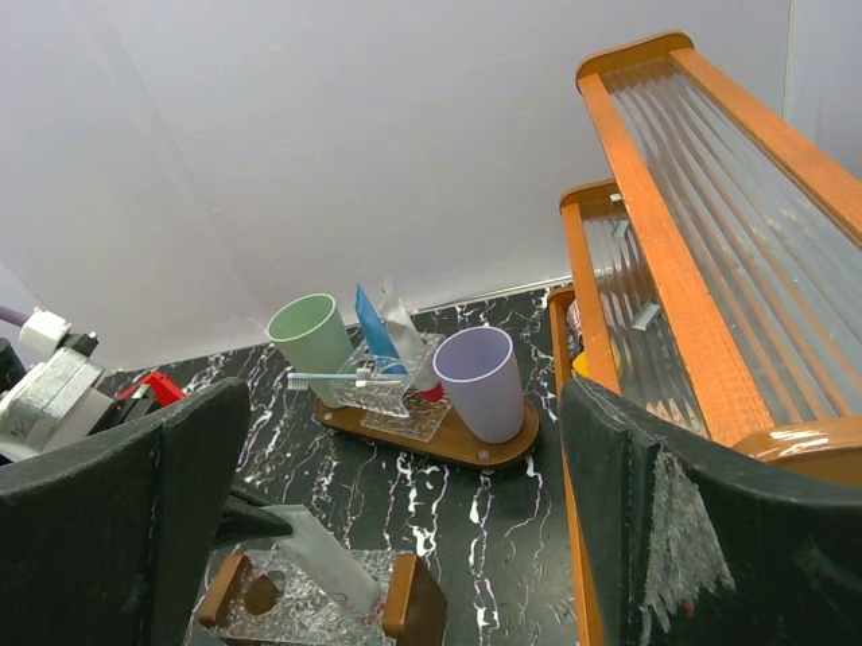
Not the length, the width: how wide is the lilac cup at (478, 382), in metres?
It measures about 0.069 metres.

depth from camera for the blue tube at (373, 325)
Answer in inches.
Maybe 23.1 inches.

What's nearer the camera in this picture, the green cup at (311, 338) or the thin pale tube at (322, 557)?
The thin pale tube is in front.

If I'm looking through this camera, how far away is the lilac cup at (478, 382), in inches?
The depth is 18.8 inches.

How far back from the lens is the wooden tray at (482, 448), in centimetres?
The depth is 54.4 centimetres.

